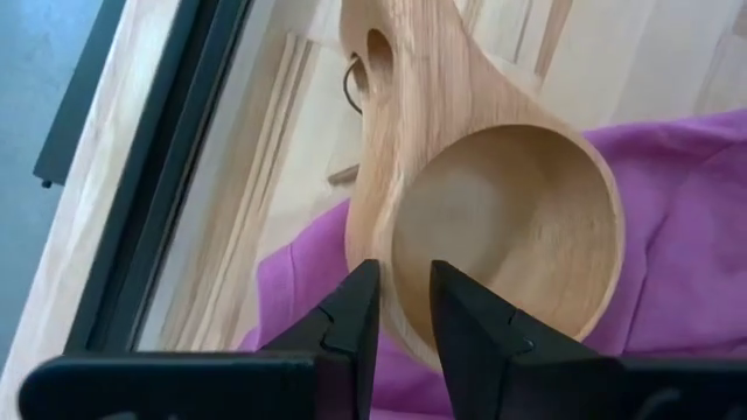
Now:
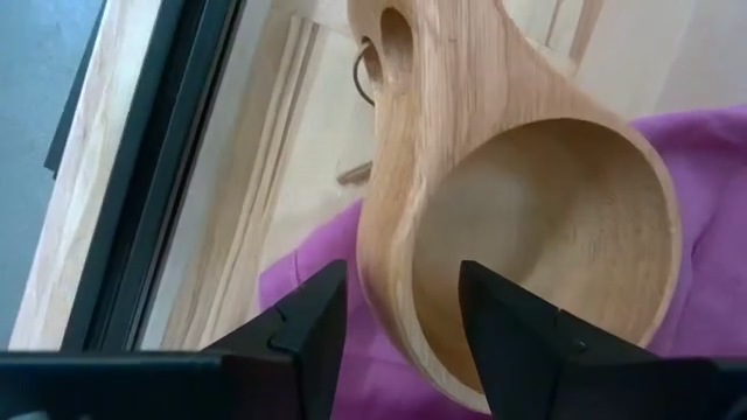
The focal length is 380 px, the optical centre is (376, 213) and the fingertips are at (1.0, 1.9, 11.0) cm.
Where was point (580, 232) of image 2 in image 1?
[543, 226]
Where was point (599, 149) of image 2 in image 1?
[552, 153]
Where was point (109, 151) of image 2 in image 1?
[119, 150]
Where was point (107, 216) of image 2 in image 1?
[118, 210]
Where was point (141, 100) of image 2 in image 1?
[153, 105]
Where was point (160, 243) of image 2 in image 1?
[164, 237]
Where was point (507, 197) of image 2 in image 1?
[475, 196]
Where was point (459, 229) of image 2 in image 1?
[437, 224]
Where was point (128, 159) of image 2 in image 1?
[139, 157]
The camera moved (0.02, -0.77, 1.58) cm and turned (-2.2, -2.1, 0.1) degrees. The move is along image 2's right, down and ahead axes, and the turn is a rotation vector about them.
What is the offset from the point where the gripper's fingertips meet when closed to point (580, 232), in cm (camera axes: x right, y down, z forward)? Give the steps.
Same point in image 1: (543, 226)
Lens distortion: small
Corrected for the turn = (543, 226) rotated by (2.2, 2.1, -0.1) degrees = (560, 211)
Parallax in y = 211 - 232 = -21 px
Pixels from centre = 211 - 213 = -2 px
Depth = (focal length · move down - pixels from centre · move ahead) / parallax = (380 · (-0.77) - (-2) · 1.58) / (-21) = (-292.6 - (-3.16)) / (-21) = -289.44 / (-21) = 13.8 cm
Right of the camera = (x - centre x) · depth / focal length = (580 - 376) · 13.8 / 380 = 7.4 cm
Down from the camera = (y - centre y) · depth / focal length = (232 - 213) · 13.8 / 380 = 0.7 cm
From the fingertips = (right, down, depth) - fingertips = (7.4, 0.7, 13.8) - (1.0, 1.9, 11.0) = (6.4, -1.2, 2.8) cm
If I closed now, would that point be between the fingertips? no
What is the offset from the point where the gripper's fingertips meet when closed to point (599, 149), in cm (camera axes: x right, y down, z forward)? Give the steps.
Same point in image 1: (552, 153)
Lens distortion: small
Corrected for the turn = (552, 153) rotated by (2.2, 2.1, -0.1) degrees = (570, 136)
Parallax in x = 570 - 599 = -29 px
Pixels from centre = 570 - 376 = 194 px
Depth = (focal length · move right - pixels from centre · move ahead) / parallax = (380 · 0.02 - 194 · 1.58) / (-29) = (7.6 - 306.52) / (-29) = -298.92 / (-29) = 10.3 cm
Right of the camera = (x - centre x) · depth / focal length = (599 - 376) · 10.3 / 380 = 6.0 cm
Down from the camera = (y - centre y) · depth / focal length = (149 - 213) · 10.3 / 380 = -1.7 cm
From the fingertips = (right, down, depth) - fingertips = (6.0, -1.7, 10.3) - (1.0, 1.9, 11.0) = (5.0, -3.6, -0.7) cm
If I closed now, would that point be between the fingertips? no
